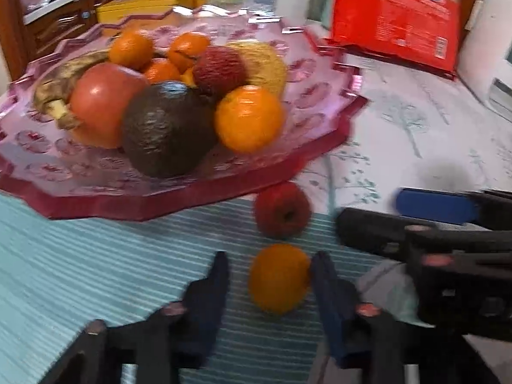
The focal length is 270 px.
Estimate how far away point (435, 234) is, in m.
0.079
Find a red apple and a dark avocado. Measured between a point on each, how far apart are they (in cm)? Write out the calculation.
Red apple: pixel (281, 206), depth ≈ 14.1 cm
Dark avocado: pixel (168, 132), depth ≈ 12.4 cm
Offset across the image ≈ 6.8 cm
Depth offset = 14.1 - 12.4 = 1.7 cm
Distance = sqrt(offset across the image^2 + depth offset^2) = sqrt(6.8^2 + 1.7^2) = 7.0 cm
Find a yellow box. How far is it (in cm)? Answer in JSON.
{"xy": [146, 4], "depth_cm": 36.0}
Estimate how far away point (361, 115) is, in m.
0.260
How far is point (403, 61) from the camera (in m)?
0.396
